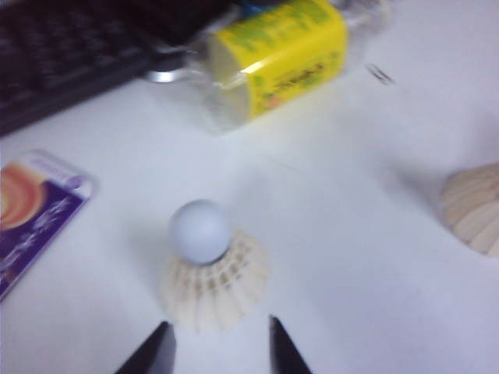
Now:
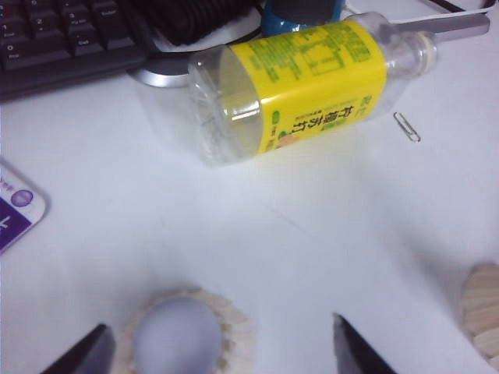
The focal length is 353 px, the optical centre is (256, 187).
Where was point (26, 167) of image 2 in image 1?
[76, 160]
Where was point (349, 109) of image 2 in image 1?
[319, 65]
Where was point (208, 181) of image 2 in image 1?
[217, 146]
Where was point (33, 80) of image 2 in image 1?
[69, 92]
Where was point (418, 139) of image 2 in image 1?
[391, 83]
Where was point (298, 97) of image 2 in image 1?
[273, 62]
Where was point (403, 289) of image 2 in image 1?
[389, 202]
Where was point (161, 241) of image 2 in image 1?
[187, 196]
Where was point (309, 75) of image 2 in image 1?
[280, 43]
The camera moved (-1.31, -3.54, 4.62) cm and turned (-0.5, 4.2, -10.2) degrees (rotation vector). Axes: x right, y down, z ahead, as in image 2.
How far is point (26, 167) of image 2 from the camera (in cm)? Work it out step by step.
Same point in image 1: (76, 160)
Lens distortion: small
Without the rotation = (76, 160) rotated by (0.5, -4.2, 10.2) degrees = (50, 121)
Shift in y = 121 - 167 = -46 px
Pixels from centre = 121 - 187 = -66 px
Depth = (focal length * move down - pixels from centre * move ahead) / shift = (353 * (-3.54) - (-66) * 4.62) / (-46) = (-1249.62 - (-304.92)) / (-46) = -944.7 / (-46) = 20.5 cm
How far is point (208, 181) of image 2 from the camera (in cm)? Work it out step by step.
Same point in image 1: (217, 146)
Lens distortion: small
Without the rotation = (217, 146) rotated by (0.5, -4.2, 10.2) degrees = (199, 134)
Shift in y = 134 - 181 = -47 px
Pixels from centre = 134 - 187 = -53 px
Depth = (focal length * move down - pixels from centre * move ahead) / shift = (353 * (-3.54) - (-53) * 4.62) / (-47) = (-1249.62 - (-244.86)) / (-47) = -1004.76 / (-47) = 21.4 cm
